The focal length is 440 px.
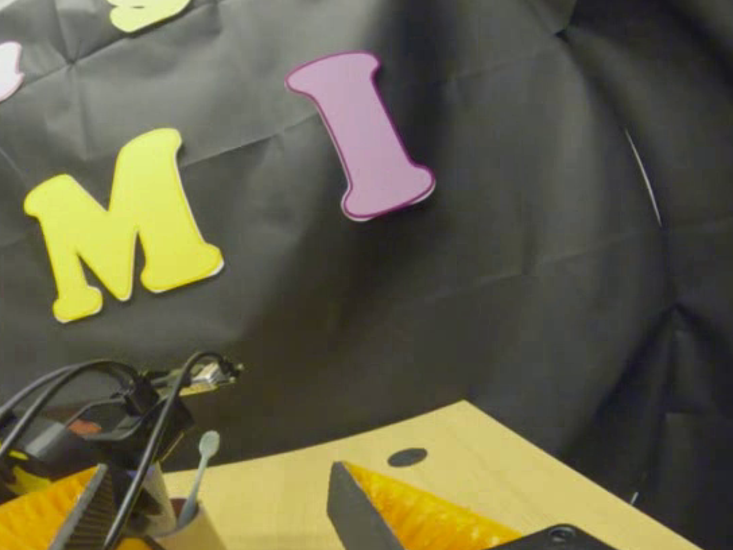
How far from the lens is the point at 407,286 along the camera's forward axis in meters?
0.655

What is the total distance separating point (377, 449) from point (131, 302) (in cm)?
48.7

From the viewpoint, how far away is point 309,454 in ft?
2.117

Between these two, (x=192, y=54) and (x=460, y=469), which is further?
(x=192, y=54)

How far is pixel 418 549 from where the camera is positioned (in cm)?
9.0

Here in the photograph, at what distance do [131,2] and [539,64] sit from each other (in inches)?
33.39

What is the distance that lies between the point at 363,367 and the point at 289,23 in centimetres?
69.1

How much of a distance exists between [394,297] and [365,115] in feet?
1.015

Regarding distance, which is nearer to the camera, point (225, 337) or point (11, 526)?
point (11, 526)

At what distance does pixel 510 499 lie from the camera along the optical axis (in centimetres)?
39.5

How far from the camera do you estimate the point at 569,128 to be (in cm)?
63.2

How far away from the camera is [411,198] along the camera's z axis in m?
0.627

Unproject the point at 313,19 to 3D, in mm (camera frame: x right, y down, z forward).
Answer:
(-54, -519, 654)

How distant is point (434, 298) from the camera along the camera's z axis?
659mm

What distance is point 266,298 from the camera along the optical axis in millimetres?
640

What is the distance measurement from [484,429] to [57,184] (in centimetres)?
88.0

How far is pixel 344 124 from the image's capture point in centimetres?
61.0

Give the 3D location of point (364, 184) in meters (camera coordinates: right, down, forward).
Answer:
(0.002, -0.149, 0.624)

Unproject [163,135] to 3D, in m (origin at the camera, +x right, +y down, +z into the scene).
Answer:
(-0.336, -0.281, 0.653)

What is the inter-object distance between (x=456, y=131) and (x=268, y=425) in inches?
24.02

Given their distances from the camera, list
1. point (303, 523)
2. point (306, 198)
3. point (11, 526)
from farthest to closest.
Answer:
1. point (306, 198)
2. point (303, 523)
3. point (11, 526)

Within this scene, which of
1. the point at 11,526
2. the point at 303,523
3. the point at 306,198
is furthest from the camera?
the point at 306,198
